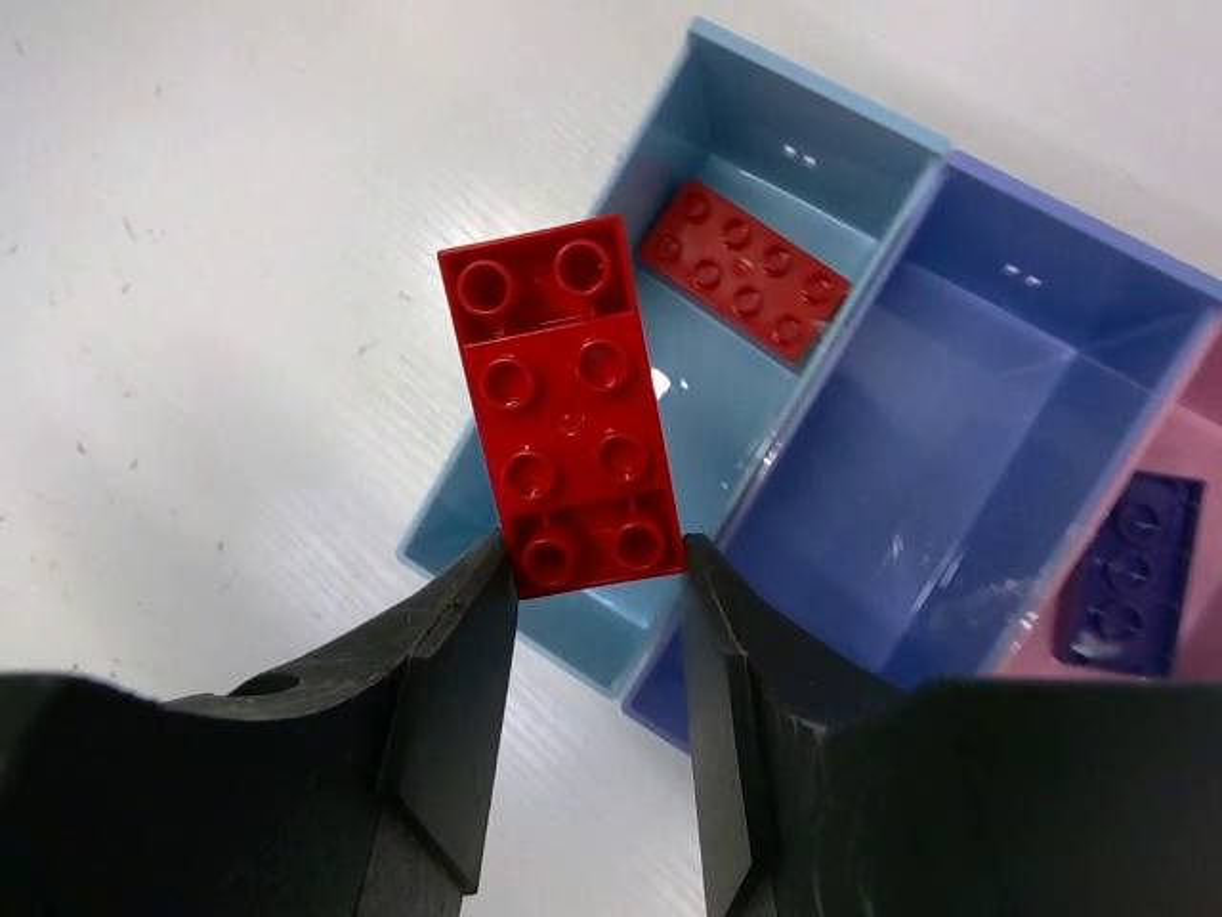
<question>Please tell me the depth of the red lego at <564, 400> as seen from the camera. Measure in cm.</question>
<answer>13cm</answer>
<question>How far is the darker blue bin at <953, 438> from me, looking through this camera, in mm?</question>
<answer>250mm</answer>
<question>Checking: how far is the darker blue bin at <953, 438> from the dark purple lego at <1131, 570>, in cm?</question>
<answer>7cm</answer>
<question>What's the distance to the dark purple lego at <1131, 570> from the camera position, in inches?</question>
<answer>9in</answer>
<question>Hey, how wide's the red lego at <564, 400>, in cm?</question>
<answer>3cm</answer>
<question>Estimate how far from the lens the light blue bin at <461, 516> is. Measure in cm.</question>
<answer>23cm</answer>
